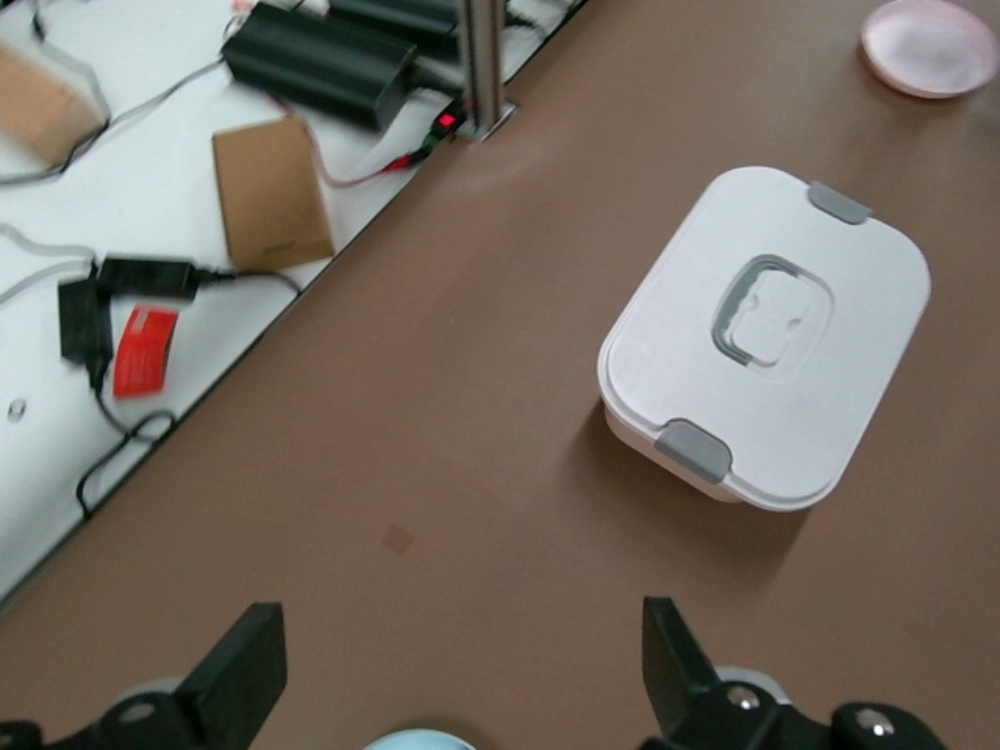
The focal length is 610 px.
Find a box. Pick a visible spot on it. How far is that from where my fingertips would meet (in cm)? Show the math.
Where the fingertips would meet: pixel (466, 610), depth ≈ 16.4 cm
Box: pixel (747, 360), depth ≈ 56.4 cm
Ahead = object depth - fingertip depth = 56.4 - 16.4 = 40.0 cm
Right of the fingertips ≈ 23.7 cm
Down from the fingertips ≈ -8.3 cm
Total distance = √(ahead² + right² + down²) = √(40.0² + 23.7² + (-8.3)²) = 47.2 cm
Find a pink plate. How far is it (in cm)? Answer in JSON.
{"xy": [928, 47], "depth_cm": 87.2}
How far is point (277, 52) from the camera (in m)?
0.809
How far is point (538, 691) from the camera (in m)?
0.601
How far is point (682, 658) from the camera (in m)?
0.118
